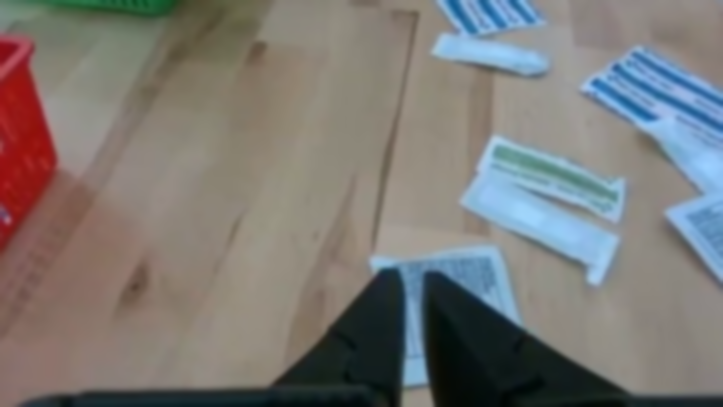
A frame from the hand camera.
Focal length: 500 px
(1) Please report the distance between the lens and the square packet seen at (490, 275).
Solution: 7.2 inches.
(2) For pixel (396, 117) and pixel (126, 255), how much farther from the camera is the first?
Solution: 1.8 inches.
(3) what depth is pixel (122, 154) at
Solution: 8.8 inches.
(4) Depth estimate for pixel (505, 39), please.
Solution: 10.8 inches.
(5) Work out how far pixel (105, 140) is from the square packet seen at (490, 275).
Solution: 7.1 inches.
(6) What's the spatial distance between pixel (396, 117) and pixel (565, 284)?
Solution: 4.2 inches.
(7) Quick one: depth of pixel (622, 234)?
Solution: 7.6 inches.
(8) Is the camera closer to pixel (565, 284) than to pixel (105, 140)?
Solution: Yes.
